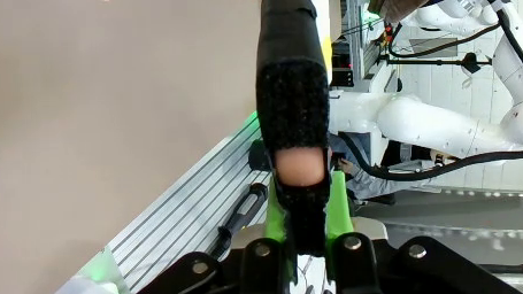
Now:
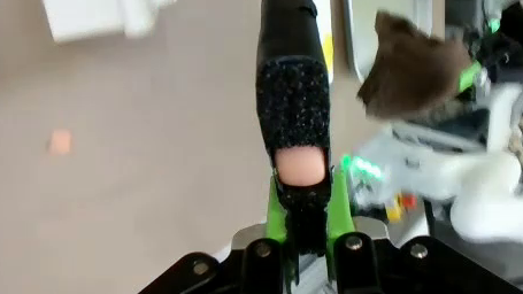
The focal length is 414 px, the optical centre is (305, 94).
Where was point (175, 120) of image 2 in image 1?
[183, 1]
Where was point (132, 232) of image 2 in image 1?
[149, 106]
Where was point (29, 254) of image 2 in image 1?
[60, 110]
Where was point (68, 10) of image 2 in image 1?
out of view
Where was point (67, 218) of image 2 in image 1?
[99, 74]
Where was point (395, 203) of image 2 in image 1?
hidden
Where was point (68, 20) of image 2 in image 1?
out of view
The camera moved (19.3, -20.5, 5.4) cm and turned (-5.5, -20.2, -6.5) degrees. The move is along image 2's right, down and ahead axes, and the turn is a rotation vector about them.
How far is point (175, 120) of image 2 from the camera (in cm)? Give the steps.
Match in image 1: (183, 1)
Lens distortion: too large to triangulate
Estimated depth ≈ 46.3 cm
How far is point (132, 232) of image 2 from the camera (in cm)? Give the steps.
Match in image 1: (149, 106)
Lens distortion: too large to triangulate
Estimated depth ≈ 44.2 cm
